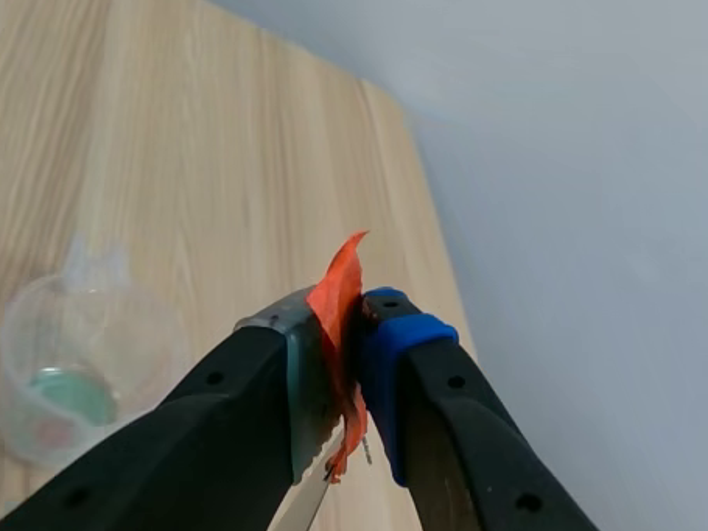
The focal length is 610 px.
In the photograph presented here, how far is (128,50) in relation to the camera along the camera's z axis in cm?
62.9

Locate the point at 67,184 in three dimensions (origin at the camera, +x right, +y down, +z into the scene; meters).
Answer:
(-0.219, -0.062, 0.493)

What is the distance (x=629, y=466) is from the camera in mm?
1048

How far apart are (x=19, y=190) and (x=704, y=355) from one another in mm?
907

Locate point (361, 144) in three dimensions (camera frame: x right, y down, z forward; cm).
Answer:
(1.1, -14.9, 76.4)

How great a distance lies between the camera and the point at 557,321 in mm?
963

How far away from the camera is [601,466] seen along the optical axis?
3.525 ft

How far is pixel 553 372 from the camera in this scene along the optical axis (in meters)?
1.016

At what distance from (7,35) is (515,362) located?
2.740ft

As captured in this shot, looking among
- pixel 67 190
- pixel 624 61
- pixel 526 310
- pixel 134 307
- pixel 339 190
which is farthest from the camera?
pixel 526 310

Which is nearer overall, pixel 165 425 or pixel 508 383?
pixel 165 425

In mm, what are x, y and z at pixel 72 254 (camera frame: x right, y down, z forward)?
(-201, -7, 458)

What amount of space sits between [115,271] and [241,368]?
0.300m

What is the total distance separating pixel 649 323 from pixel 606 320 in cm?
6.5

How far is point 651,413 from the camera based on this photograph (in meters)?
0.974

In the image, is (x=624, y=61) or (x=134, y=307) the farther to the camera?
(x=624, y=61)

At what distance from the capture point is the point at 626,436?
102.0 centimetres

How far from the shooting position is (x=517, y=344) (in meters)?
1.019

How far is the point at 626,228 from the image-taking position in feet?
2.768

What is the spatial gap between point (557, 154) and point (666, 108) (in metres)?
0.150

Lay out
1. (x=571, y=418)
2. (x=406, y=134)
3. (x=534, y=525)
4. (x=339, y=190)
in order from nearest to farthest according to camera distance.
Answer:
1. (x=534, y=525)
2. (x=339, y=190)
3. (x=406, y=134)
4. (x=571, y=418)

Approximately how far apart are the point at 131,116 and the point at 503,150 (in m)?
0.505

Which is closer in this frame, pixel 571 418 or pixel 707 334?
pixel 707 334
